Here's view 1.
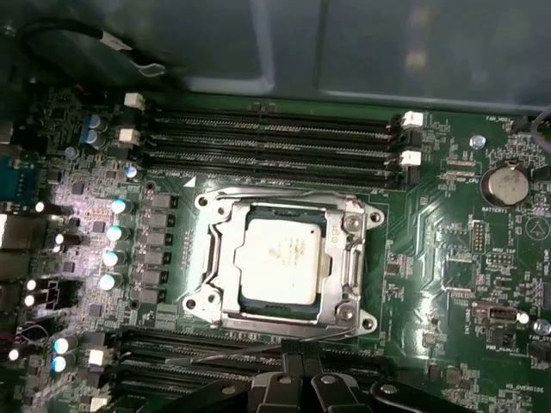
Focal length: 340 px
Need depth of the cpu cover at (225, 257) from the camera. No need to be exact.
Approximately 18 centimetres.
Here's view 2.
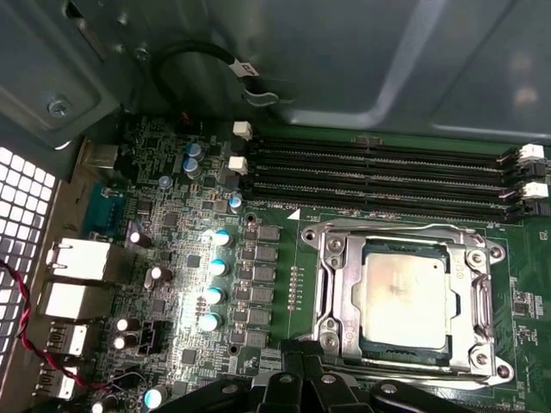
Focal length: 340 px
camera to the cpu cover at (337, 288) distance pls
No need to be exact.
Approximately 17 centimetres.
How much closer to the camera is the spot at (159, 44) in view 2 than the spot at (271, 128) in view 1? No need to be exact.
5 centimetres.
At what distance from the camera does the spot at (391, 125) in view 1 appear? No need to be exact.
Approximately 18 centimetres.
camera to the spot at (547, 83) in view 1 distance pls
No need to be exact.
Approximately 16 centimetres.
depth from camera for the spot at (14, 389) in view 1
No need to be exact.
Approximately 19 centimetres.
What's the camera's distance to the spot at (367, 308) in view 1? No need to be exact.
Approximately 18 centimetres.
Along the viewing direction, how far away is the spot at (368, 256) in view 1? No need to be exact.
Approximately 18 centimetres.
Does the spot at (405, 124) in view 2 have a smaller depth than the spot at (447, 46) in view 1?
No.
